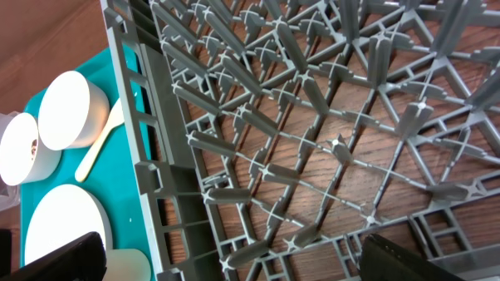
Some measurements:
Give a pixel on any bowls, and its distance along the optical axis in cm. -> (73, 108), 38.8 centimeters
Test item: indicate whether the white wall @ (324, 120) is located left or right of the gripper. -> not visible
